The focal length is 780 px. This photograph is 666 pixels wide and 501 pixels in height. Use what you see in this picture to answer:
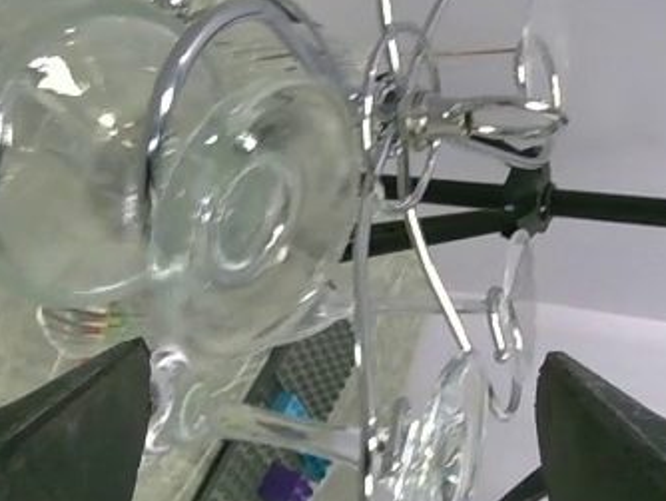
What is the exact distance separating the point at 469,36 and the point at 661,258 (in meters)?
0.402

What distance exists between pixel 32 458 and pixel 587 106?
70.9 centimetres

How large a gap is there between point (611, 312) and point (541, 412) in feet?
3.285

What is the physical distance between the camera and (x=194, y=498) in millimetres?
702

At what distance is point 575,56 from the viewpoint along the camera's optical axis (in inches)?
26.84

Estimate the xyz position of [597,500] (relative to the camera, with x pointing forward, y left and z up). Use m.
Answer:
(0.107, -0.037, -0.035)

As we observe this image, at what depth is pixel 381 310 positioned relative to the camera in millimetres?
1013

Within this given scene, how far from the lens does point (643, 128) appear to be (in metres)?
0.728

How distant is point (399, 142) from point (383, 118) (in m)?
0.010

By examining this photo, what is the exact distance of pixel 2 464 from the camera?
93mm

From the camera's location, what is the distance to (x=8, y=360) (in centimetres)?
51.4

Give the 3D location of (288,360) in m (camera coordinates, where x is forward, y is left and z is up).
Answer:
(0.785, 0.044, -0.110)

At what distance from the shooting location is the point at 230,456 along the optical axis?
28.18 inches

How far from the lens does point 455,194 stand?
53.8cm

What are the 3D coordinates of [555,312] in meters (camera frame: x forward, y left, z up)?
(1.119, -0.324, -0.090)

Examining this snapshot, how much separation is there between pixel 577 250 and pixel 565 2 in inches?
16.32

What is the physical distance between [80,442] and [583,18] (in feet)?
2.026

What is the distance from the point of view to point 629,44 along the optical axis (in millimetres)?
648
